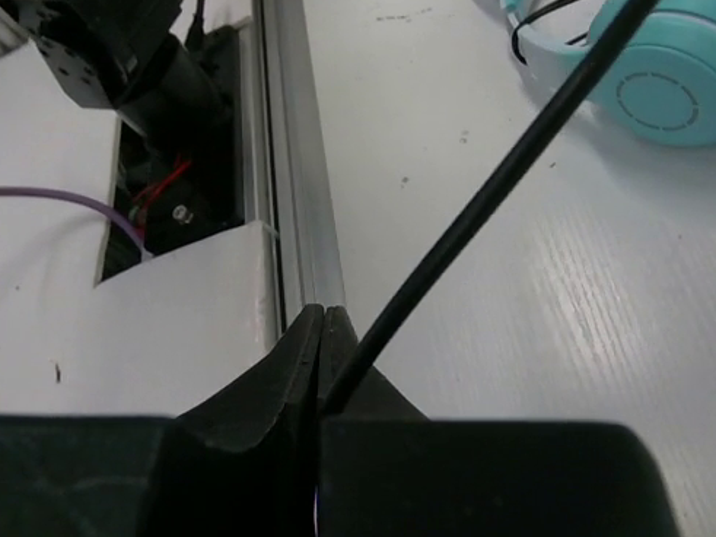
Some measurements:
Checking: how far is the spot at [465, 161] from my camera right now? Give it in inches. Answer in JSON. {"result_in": 12.1}
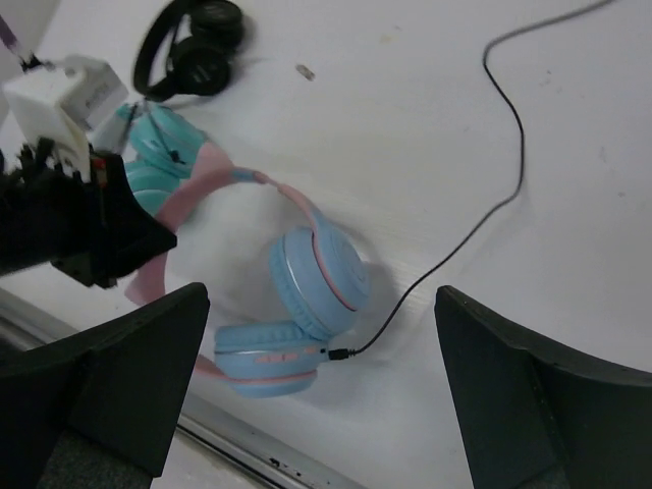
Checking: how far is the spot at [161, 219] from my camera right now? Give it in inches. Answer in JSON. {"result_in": 14.1}
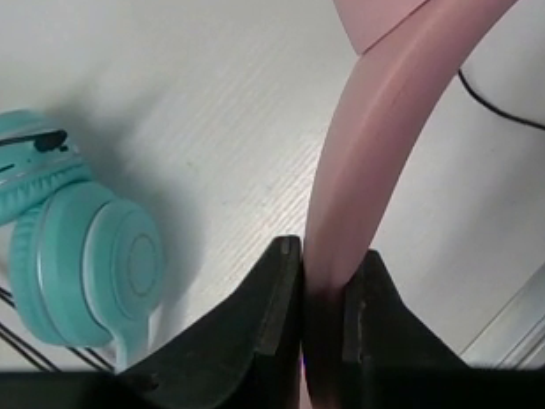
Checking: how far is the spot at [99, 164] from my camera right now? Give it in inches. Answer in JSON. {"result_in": 16.5}
